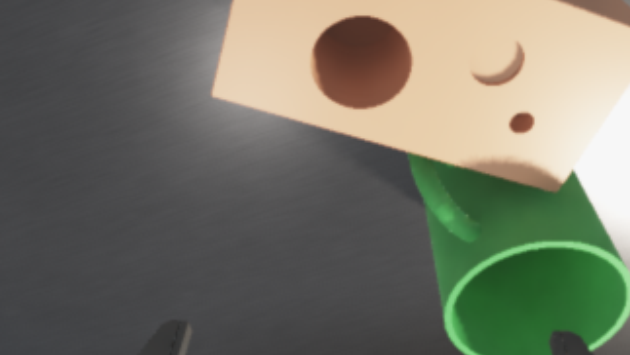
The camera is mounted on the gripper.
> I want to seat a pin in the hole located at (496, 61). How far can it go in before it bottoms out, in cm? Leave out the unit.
0.3
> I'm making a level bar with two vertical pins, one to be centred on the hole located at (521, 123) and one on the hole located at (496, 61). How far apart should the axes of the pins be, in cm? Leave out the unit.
3.0
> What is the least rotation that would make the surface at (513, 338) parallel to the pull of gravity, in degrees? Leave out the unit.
0
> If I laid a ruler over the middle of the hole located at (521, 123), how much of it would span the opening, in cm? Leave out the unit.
1.0
